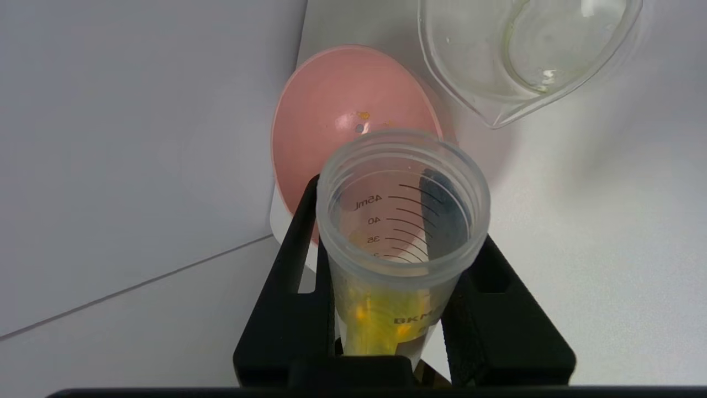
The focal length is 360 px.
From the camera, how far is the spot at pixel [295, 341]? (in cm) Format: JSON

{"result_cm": 7}

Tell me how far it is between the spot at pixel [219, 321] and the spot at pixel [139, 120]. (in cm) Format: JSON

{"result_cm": 28}

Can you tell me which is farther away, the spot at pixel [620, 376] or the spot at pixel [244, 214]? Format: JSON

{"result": "spot at pixel [244, 214]"}

